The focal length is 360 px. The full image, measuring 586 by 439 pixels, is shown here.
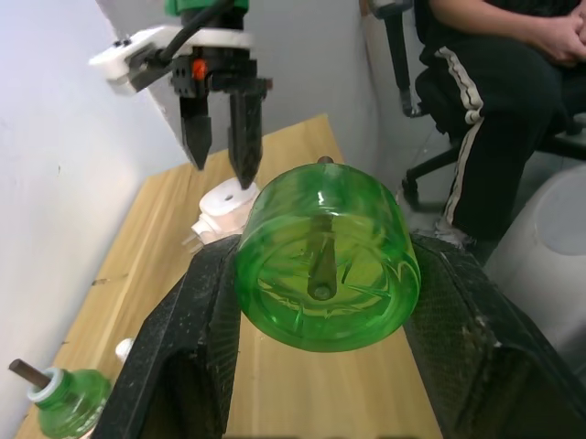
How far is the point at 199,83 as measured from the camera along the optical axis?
0.771 ft

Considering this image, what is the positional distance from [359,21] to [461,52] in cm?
25.0

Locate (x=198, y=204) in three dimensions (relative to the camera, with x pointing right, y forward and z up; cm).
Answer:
(-10.8, 43.1, 1.2)

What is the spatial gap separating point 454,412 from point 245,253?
5.1 centimetres

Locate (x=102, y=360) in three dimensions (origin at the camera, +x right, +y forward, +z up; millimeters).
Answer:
(-145, 280, -114)

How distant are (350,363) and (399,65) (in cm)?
81.0

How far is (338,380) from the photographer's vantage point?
203 mm

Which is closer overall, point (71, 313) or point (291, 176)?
point (291, 176)

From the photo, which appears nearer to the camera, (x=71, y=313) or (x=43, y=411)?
(x=43, y=411)

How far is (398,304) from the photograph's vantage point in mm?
80

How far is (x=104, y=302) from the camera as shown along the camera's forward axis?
338 mm

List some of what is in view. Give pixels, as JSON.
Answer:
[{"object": "person", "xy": [494, 91]}]

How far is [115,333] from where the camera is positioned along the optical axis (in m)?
0.30

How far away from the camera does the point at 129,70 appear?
0.19 metres

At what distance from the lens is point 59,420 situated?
218mm

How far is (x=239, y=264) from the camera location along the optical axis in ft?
0.26

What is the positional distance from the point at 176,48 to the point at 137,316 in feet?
0.71

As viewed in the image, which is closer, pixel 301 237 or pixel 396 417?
pixel 301 237
